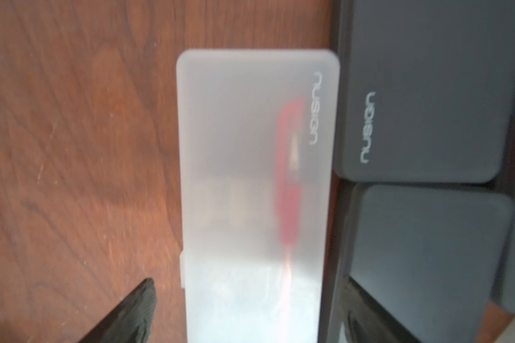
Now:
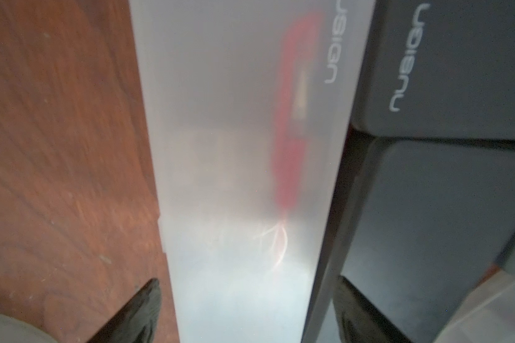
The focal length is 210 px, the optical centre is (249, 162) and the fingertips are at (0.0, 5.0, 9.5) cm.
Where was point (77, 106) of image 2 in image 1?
[124, 163]
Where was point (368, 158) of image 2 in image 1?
[353, 200]
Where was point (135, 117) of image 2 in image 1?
[166, 171]
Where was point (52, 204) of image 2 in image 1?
[88, 246]
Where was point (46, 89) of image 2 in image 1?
[104, 151]
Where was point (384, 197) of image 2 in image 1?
[372, 233]
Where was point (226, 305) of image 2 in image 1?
[237, 342]
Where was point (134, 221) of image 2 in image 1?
[155, 261]
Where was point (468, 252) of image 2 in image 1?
[463, 289]
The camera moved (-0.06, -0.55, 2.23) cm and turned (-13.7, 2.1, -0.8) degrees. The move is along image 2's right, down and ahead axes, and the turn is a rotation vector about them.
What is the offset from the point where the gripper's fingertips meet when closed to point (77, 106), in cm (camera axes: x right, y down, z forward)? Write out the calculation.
Same point in image 1: (124, 163)
Lens distortion: small
With the camera's turn undone = (124, 163) rotated by (13.7, -2.1, 0.8) degrees = (110, 109)
Disparity in x = 110 - 77 = 33 px
Pixels from centre = 110 - 249 = -139 px
Depth = (focal length * move right - pixels from centre * move ahead) / disparity = (210 * (-0.06) - (-139) * 2.23) / 33 = (-12.6 - (-309.97)) / 33 = 297.37 / 33 = 9.0 cm
Right of the camera = (x - centre x) * depth / focal length = (77 - 249) * 9.0 / 210 = -7.4 cm
Down from the camera = (y - centre y) * depth / focal length = (106 - 162) * 9.0 / 210 = -2.4 cm
Offset = (right, down, depth) - fingertips = (-7.4, -2.4, 9.0) - (0.0, 5.0, 9.5) = (-7.4, -7.4, -0.5) cm
Between the fingers? no
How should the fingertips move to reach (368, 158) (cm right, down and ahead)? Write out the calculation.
Same point in image 1: (353, 200)
Lens distortion: small
With the camera's turn undone = (353, 200) rotated by (13.7, -2.1, 0.8) degrees = (342, 150)
Disparity in x = 342 - 368 = -26 px
Pixels from centre = 342 - 249 = 93 px
Depth = (focal length * move right - pixels from centre * move ahead) / disparity = (210 * (-0.06) - 93 * 2.23) / (-26) = (-12.6 - 207.39) / (-26) = -219.99 / (-26) = 8.5 cm
Right of the camera = (x - centre x) * depth / focal length = (368 - 249) * 8.5 / 210 = 4.8 cm
Down from the camera = (y - centre y) * depth / focal length = (158 - 162) * 8.5 / 210 = -0.2 cm
Offset = (right, down, depth) - fingertips = (4.8, -0.2, 8.5) - (0.0, 5.0, 9.5) = (4.8, -5.2, -1.0) cm
Between the fingers? no
